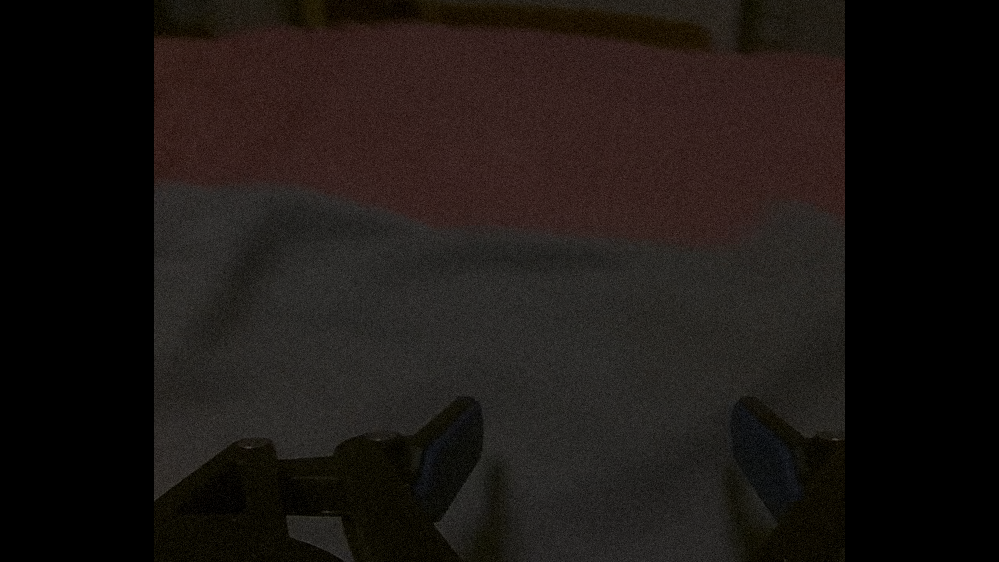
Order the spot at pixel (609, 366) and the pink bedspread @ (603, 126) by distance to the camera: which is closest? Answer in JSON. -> {"result": "spot at pixel (609, 366)"}
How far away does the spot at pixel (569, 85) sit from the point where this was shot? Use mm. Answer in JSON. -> {"result_mm": 402}
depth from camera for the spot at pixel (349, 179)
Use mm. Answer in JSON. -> {"result_mm": 369}
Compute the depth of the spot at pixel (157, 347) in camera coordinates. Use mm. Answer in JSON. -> {"result_mm": 221}
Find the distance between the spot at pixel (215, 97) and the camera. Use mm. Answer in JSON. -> {"result_mm": 475}
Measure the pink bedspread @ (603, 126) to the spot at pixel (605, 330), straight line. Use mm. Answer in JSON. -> {"result_mm": 183}
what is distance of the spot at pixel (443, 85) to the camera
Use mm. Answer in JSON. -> {"result_mm": 427}
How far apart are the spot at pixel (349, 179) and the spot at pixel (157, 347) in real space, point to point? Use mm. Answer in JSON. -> {"result_mm": 181}
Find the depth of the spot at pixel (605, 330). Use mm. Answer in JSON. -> {"result_mm": 222}
